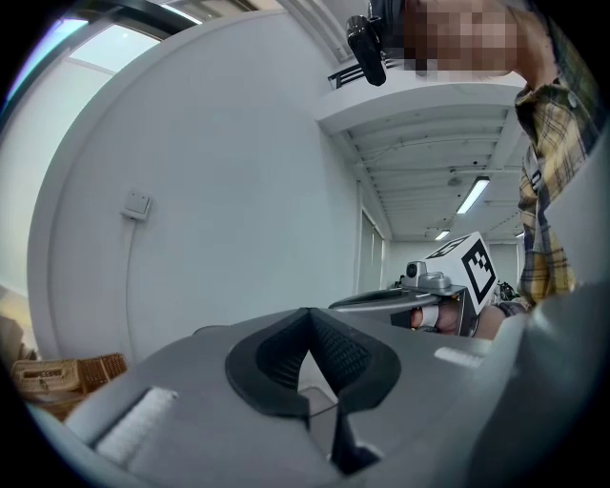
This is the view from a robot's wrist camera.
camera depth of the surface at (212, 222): 1.6 feet
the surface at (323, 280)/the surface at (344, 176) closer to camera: the surface at (323, 280)
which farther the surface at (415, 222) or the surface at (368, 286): the surface at (415, 222)
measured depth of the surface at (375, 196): 8.2 feet
